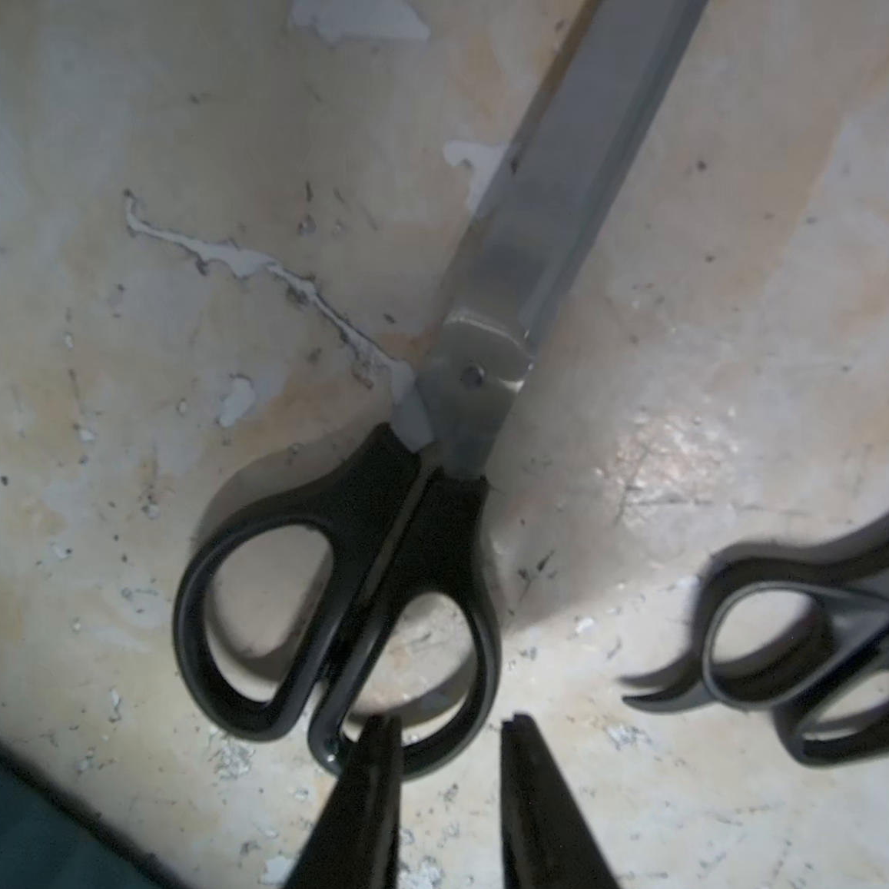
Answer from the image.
- Alignment to the big black-handled scissors near [400, 555], two components please: lateral and vertical. No need to be exact.
- left: 1 centimeter, up: 3 centimeters
- Could you estimate how far the big black-handled scissors near [400, 555] is from the camera? No need to be exact.
- 10 centimeters
